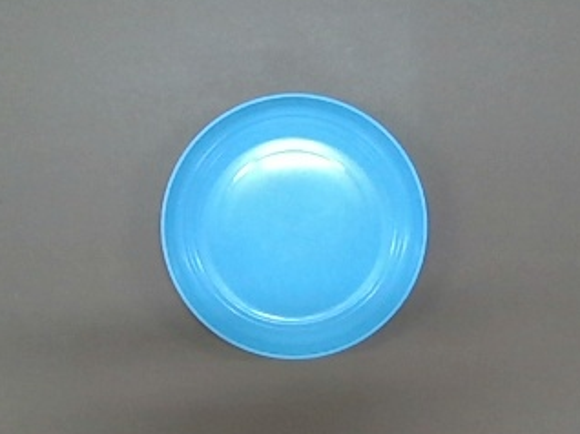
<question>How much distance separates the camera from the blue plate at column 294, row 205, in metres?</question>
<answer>0.538m.</answer>
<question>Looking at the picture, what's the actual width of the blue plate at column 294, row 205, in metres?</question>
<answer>0.196m.</answer>
